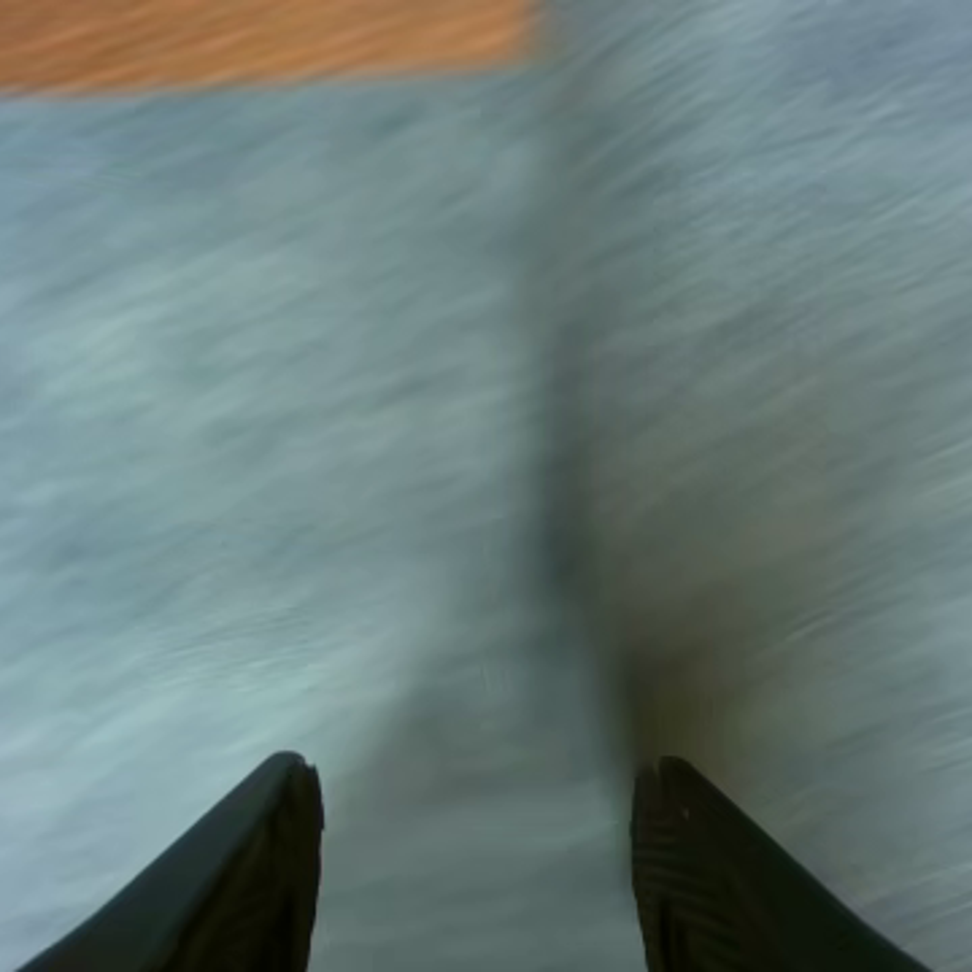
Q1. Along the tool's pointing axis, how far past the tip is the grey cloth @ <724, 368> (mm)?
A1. 102 mm

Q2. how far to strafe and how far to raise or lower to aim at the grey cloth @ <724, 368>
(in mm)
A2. Right: 51 mm / up: 17 mm

